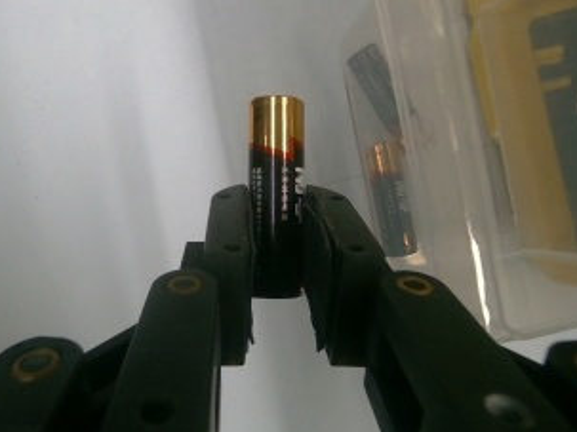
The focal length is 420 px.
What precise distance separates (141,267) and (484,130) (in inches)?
7.54

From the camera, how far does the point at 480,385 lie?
5.1cm

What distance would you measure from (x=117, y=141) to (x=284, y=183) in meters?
0.13

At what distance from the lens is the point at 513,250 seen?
23.6 cm

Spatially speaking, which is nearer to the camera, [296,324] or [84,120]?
[84,120]

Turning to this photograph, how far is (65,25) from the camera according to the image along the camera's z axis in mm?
183

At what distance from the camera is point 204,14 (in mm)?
198

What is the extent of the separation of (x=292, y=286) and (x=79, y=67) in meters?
0.16

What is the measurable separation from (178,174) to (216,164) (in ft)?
0.06

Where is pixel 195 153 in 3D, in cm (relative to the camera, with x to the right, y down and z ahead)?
(-4.6, -3.1, 19.9)

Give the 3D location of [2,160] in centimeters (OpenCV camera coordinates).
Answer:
(-13.3, -2.6, 17.8)

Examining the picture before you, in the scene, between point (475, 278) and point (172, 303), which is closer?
point (172, 303)

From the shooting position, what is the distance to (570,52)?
196 millimetres

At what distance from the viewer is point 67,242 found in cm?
18.6

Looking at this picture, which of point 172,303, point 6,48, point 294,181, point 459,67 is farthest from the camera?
point 459,67

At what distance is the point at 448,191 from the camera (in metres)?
0.23

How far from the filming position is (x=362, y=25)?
216 millimetres

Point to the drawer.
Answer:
(450, 174)
